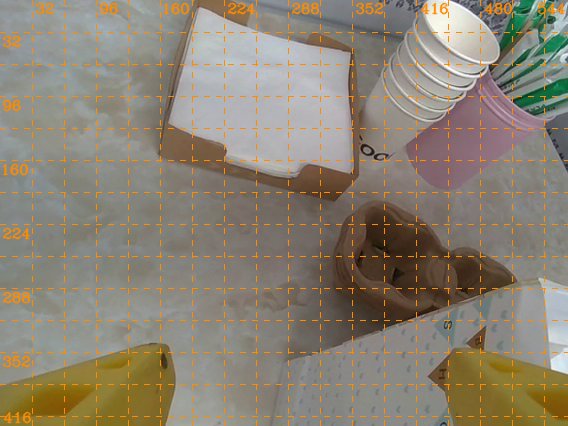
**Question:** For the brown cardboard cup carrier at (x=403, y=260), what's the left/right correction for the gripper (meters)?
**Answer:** right 0.100 m

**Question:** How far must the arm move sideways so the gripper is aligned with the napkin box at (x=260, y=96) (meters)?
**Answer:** left 0.056 m

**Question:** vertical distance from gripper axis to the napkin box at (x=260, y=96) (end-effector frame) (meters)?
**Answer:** up 0.009 m

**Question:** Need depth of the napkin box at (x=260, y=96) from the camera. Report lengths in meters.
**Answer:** roughly 0.433 m

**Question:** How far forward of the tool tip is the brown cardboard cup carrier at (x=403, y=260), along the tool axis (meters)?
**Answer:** roughly 0.289 m

